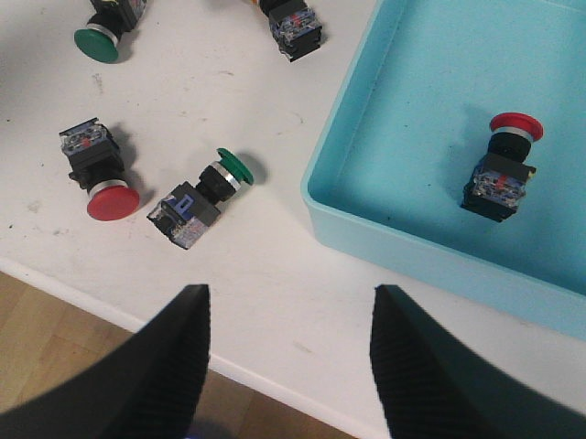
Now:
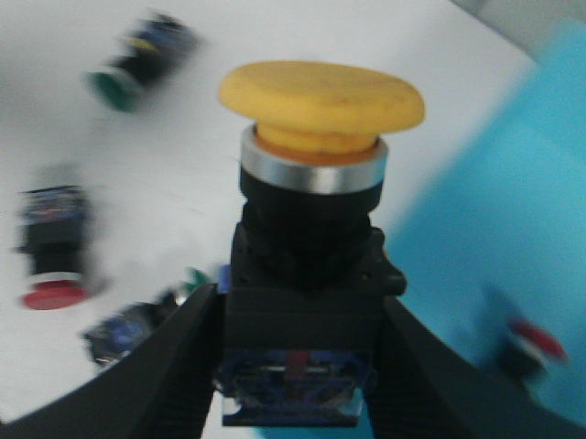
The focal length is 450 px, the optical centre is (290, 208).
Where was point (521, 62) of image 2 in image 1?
out of view
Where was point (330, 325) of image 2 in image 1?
moved
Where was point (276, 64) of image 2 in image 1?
out of view
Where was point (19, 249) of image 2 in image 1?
[72, 175]
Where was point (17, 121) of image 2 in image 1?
[32, 94]
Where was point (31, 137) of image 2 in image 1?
[48, 103]
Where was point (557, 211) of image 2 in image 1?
[499, 29]
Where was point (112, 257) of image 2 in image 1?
[147, 172]
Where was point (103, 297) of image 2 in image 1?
[151, 203]
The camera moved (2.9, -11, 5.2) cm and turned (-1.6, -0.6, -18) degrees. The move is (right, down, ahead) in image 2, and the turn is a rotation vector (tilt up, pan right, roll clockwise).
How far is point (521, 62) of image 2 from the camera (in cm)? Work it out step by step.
Match in image 1: out of view, so can't triangulate
Estimated depth ≈ 39.7 cm
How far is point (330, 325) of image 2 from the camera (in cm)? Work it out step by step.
Match in image 1: it moved, so can't triangulate
Estimated depth ≈ 9.8 cm
